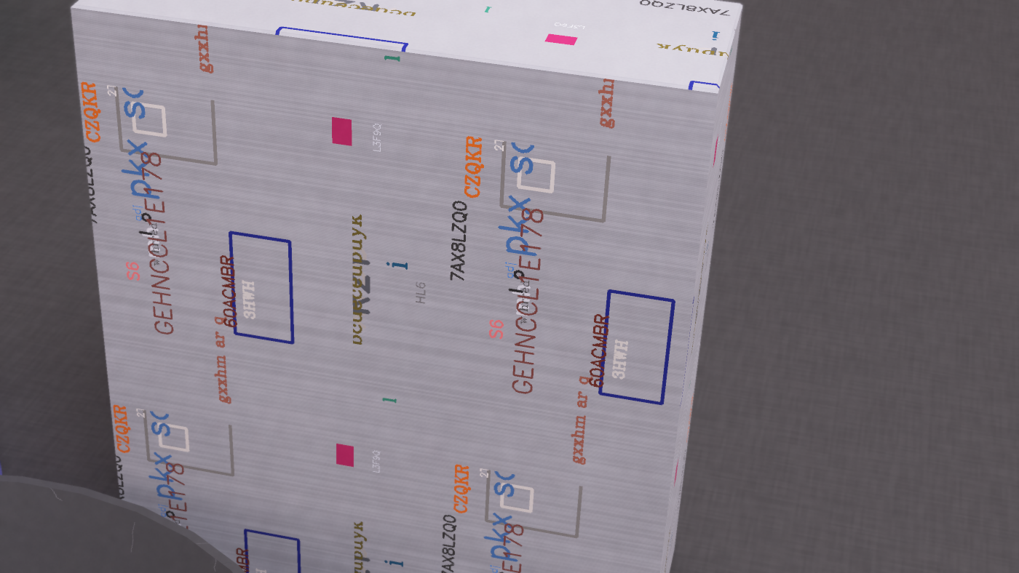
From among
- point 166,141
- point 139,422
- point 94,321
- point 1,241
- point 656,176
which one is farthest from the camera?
point 1,241

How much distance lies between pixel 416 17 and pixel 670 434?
0.449ft

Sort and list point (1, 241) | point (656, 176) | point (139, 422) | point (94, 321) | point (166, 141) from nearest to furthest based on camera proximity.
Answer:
1. point (656, 176)
2. point (166, 141)
3. point (139, 422)
4. point (94, 321)
5. point (1, 241)

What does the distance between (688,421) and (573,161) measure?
0.415 feet

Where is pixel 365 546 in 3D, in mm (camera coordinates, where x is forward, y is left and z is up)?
(518, 45, -81)

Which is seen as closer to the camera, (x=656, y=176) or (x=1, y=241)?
(x=656, y=176)

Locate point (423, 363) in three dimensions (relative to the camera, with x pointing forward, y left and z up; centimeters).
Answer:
(47.7, 2.5, -2.2)

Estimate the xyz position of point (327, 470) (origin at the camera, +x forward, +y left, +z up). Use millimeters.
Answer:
(506, 55, -56)

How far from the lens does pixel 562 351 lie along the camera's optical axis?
0.46 m

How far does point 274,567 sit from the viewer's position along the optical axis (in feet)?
1.74

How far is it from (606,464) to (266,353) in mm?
105

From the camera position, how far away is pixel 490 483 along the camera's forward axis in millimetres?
494

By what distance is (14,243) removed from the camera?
2.383 ft

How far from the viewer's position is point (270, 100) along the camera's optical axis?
444 millimetres

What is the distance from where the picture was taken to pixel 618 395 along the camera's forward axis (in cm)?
46.8

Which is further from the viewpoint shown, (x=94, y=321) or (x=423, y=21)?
(x=94, y=321)

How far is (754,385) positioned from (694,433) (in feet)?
0.14

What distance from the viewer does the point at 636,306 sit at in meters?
0.45

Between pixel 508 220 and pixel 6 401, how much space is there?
269 mm

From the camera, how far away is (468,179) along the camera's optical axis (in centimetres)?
44.3

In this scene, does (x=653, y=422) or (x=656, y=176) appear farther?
(x=653, y=422)

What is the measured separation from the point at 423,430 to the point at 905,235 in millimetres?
354

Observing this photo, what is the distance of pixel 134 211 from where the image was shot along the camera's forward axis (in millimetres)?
472
